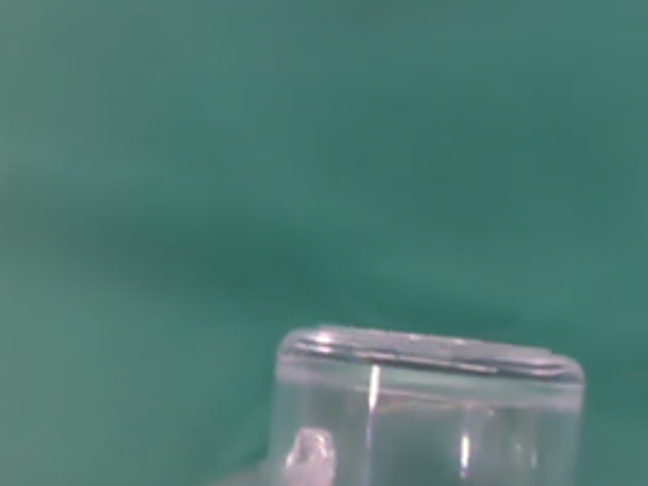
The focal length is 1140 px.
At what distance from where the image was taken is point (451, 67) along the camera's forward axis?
298 millimetres

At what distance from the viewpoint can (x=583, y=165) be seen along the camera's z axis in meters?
0.294

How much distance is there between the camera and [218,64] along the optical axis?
0.308 metres

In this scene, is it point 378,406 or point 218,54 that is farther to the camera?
point 218,54

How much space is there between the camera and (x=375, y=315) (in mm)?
307

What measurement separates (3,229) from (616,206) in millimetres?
166

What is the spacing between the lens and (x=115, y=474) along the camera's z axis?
0.325 m

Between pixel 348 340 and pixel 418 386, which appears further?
pixel 348 340

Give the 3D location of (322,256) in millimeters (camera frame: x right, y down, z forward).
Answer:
(0, 4, 309)

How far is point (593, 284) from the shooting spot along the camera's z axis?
297 millimetres

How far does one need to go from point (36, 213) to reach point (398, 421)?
0.383 feet

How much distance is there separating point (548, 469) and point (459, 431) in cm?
2.6

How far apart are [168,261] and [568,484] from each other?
0.122m

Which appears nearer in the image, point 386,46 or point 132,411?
point 386,46

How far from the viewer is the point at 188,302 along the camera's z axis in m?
0.316

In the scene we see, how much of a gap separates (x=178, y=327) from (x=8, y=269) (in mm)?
50

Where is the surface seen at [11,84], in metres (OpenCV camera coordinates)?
(-0.084, -0.043, 0.318)

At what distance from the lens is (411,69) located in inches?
11.79

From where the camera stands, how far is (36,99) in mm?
318

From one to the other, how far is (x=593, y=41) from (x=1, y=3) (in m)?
0.159

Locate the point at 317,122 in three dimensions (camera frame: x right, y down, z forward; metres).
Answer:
(-0.002, -0.032, 0.305)
